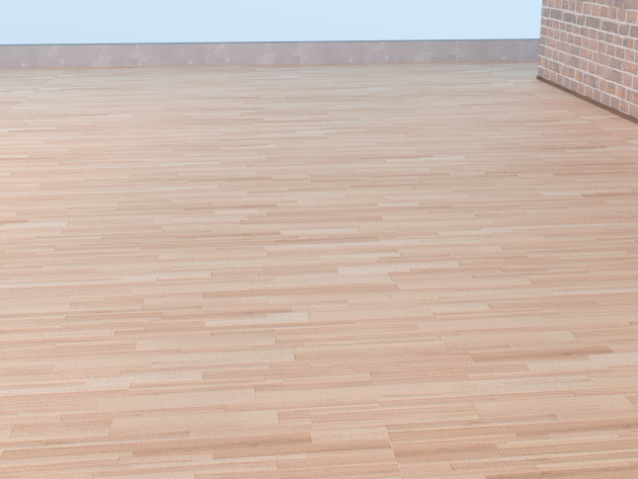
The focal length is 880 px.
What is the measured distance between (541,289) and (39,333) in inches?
43.1

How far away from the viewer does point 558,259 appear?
2.18m

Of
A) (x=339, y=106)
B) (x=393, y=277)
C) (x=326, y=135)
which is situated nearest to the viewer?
(x=393, y=277)

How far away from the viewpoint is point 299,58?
18.9ft

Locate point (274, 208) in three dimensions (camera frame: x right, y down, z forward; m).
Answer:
(-0.13, -0.09, 2.62)

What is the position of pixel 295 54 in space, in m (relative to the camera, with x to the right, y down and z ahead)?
(-0.15, -1.22, 5.75)

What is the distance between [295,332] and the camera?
1793mm

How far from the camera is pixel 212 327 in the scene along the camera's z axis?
182 centimetres

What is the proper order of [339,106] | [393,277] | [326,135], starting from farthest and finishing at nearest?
[339,106] > [326,135] > [393,277]

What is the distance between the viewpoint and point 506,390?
61.0 inches

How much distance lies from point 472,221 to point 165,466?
1378 mm

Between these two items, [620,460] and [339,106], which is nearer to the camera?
[620,460]

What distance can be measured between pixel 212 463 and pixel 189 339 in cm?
45

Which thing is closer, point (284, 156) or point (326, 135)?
point (284, 156)

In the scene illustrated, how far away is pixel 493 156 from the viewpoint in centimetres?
324

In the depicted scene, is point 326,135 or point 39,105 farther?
point 39,105

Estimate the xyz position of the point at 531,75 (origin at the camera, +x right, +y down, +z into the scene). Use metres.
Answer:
(1.29, -0.99, 5.22)

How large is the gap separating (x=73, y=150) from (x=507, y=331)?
2.13 meters

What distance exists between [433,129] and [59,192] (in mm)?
1618

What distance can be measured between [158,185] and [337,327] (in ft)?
4.15

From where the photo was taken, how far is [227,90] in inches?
186

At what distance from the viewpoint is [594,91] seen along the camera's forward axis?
428cm

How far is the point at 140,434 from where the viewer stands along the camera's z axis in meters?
1.43
